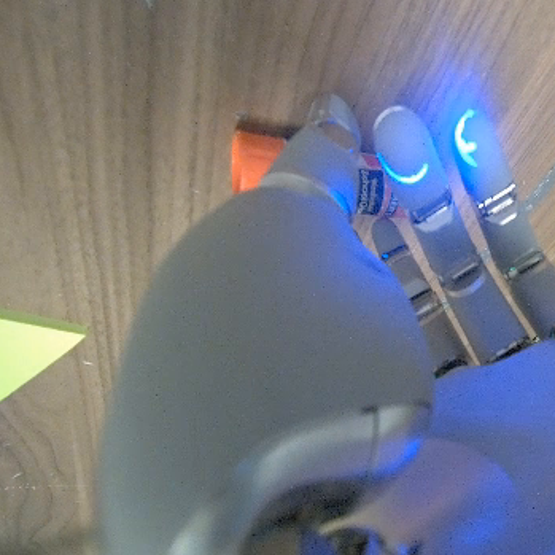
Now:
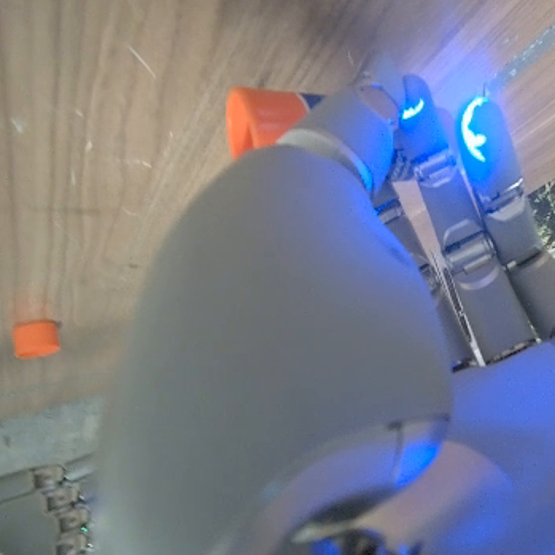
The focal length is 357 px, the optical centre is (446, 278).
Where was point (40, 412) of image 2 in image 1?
out of view
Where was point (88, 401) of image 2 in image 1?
out of view
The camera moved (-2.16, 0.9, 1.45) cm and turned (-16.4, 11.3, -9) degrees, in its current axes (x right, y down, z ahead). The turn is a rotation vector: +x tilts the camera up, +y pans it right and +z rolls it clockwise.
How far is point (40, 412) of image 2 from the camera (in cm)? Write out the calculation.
Match in image 1: out of view, so can't triangulate
Depth ≈ 68.4 cm
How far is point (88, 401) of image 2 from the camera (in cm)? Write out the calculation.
Match in image 1: out of view, so can't triangulate
Depth ≈ 73.4 cm
